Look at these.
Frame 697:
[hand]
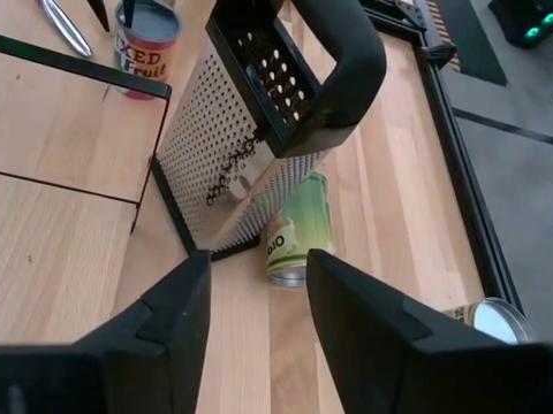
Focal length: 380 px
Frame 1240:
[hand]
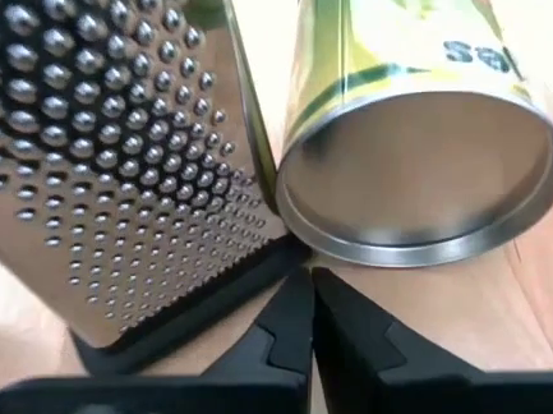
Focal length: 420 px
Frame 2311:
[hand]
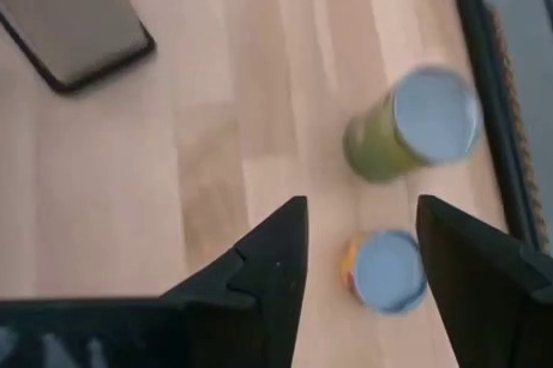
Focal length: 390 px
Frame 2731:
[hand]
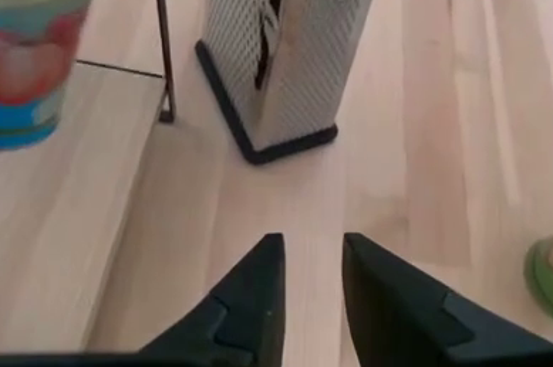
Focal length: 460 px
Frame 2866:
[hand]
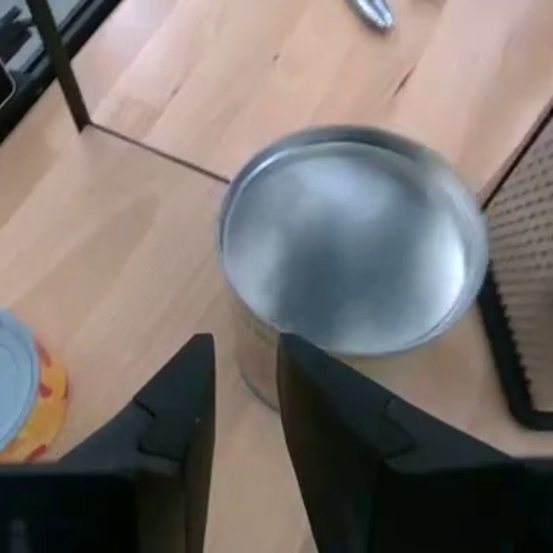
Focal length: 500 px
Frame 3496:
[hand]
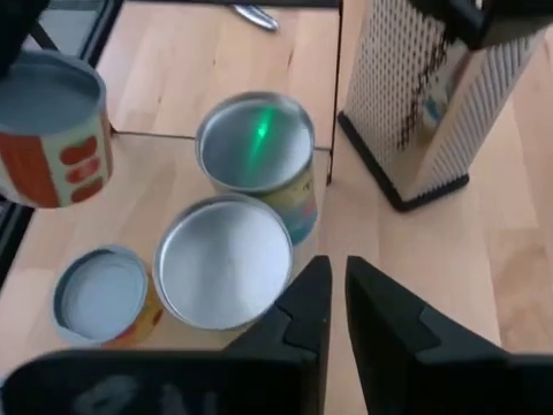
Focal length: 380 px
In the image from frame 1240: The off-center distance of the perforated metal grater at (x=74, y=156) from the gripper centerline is 4.6cm to the left.
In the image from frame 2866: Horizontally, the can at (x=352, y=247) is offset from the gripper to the right.
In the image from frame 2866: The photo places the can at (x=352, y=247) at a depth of 12.7cm.
